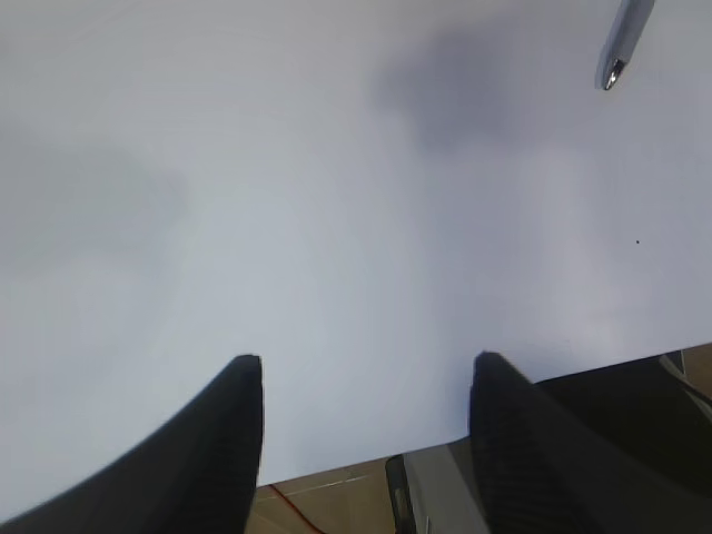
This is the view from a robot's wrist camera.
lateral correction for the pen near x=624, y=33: Right
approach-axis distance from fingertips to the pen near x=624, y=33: 0.23 metres
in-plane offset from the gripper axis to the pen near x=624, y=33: Right by 0.15 metres; up by 0.07 metres
